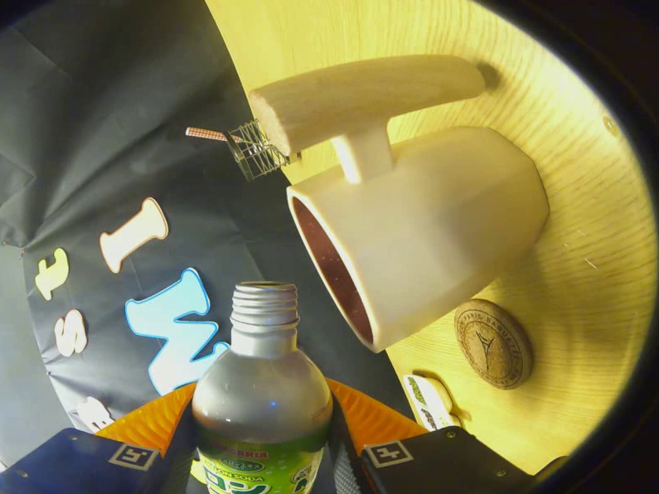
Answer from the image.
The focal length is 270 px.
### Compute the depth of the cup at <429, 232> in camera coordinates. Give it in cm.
8.2 cm, roughly.

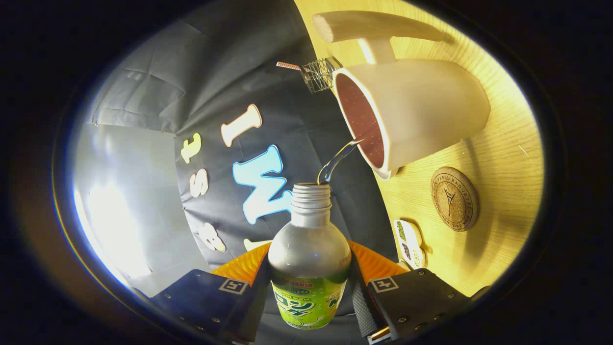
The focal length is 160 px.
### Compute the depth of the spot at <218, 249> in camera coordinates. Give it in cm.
82.2 cm, roughly.

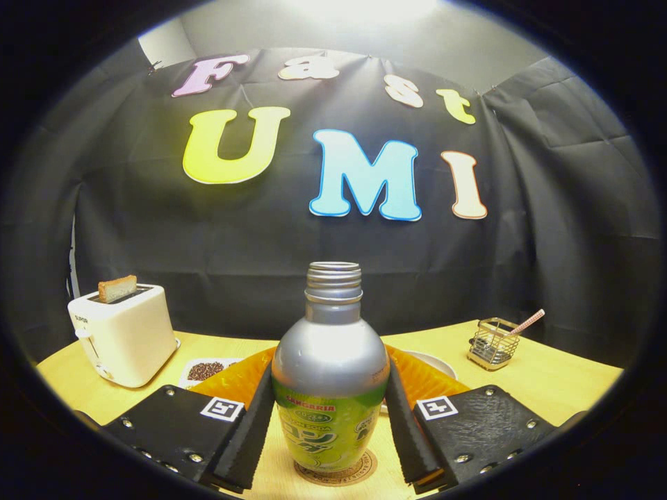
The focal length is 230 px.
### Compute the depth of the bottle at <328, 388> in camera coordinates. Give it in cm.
8.3 cm, roughly.

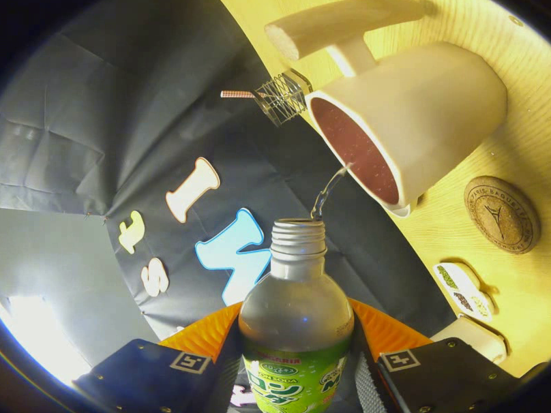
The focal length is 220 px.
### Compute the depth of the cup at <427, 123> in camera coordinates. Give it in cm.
6.5 cm, roughly.

